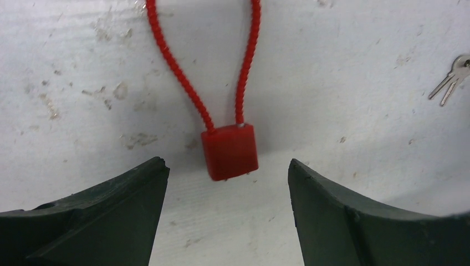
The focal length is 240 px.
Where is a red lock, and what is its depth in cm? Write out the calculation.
Pixel: (229, 145)
Opposite edges: (205, 157), (255, 146)
Apparent size = √((255 - 205)² + (157 - 146)²) = 51 px
Actual size ≈ 3.3 cm
Depth = focal length × actual size / apparent size = 240 × 3.3 / 51 = 15.5 cm
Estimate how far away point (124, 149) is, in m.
0.154
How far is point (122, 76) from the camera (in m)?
0.138
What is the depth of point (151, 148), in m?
0.159
